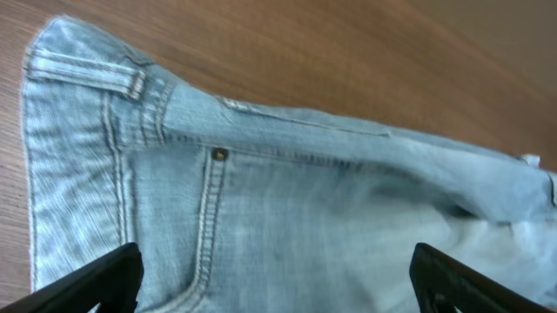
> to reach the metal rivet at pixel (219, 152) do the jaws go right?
No.
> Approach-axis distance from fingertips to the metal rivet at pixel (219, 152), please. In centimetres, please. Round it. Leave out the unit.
14
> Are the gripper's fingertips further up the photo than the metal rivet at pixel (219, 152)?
No.
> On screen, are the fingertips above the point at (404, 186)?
No.
